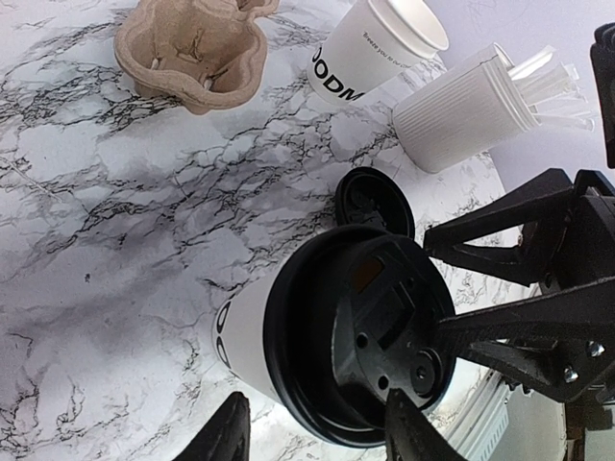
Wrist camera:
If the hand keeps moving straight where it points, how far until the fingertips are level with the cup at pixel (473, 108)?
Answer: 26 centimetres.
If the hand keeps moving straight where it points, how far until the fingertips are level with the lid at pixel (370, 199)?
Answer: 23 centimetres.
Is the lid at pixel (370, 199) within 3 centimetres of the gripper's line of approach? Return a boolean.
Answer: False
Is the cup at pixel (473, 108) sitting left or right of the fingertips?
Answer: Right.
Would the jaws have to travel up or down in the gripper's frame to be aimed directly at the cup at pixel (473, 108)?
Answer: Up.
